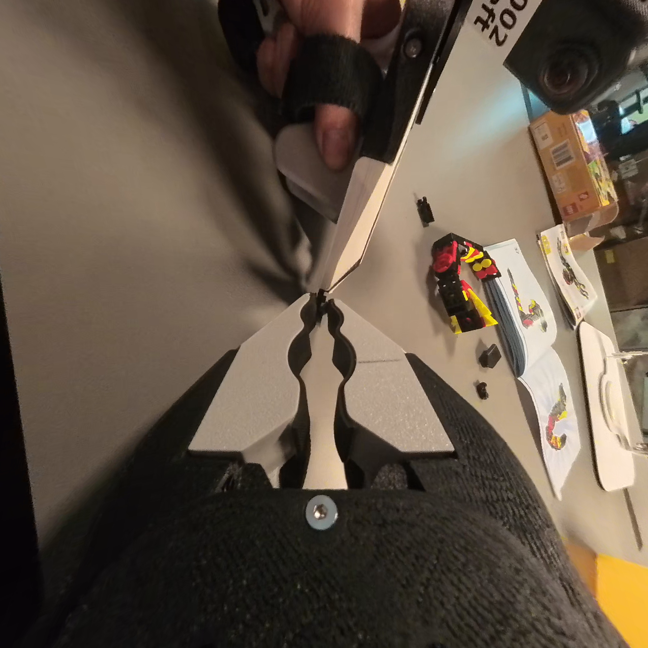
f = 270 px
Operator: Let me check the distance from the point at (241, 287) to the product box at (575, 164). Measure in centimeters. Reply in plain English.
Robot: The direct distance between the point at (241, 287) and the product box at (575, 164) works out to 51.6 centimetres.
Operator: Let me check the distance from the open instruction booklet at (533, 350) to the point at (10, 298). Measure in centimeters. Reply in plain English.
Robot: The direct distance between the open instruction booklet at (533, 350) and the point at (10, 298) works out to 36.9 centimetres.
Operator: Let me check the distance from the point at (590, 394) to the point at (368, 542). Measure in centimeters. Reply in plain English.
Robot: The direct distance between the point at (590, 394) and the point at (368, 542) works out to 47.9 centimetres.
Operator: Let me check the distance from the point at (626, 487) to the point at (151, 94). Measure in centimeters. Reply in plain English.
Robot: The direct distance between the point at (626, 487) and the point at (151, 94) works out to 69.0 centimetres.
Operator: I'd like the distance from the camera to the product box at (575, 164). Measure in centimeters. Reply in plain English.
Robot: Looking through the camera, the product box at (575, 164) is about 38.8 centimetres away.
Operator: Range to the open instruction booklet at (533, 350) (centimeters)? Reply in plain English.
Robot: The estimated depth of the open instruction booklet at (533, 350) from the camera is 27.5 centimetres.
Operator: Does the point at (151, 94) sit beyond the 20 centimetres mark from the camera?
Robot: No
Operator: Which of the point at (10, 298) and the point at (626, 487) is the camera farther from? Reply in plain English.
Robot: Between the point at (10, 298) and the point at (626, 487), the object deeper in the scene is the point at (626, 487).
